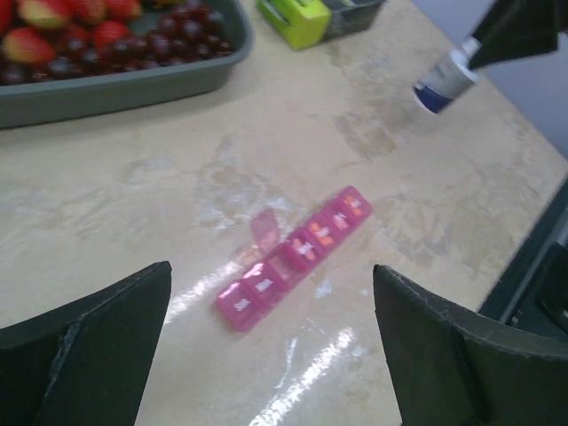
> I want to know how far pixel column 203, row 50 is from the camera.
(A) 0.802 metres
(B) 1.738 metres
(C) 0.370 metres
C
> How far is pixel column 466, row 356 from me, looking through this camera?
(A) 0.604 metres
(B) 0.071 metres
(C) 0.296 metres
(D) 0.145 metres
B
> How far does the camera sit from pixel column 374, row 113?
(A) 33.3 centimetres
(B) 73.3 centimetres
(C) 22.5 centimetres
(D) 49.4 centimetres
D
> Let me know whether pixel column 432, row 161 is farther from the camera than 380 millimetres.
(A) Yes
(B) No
A
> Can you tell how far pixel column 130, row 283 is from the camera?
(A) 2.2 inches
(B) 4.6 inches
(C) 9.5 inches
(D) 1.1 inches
B
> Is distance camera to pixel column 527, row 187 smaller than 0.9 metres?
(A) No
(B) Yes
B
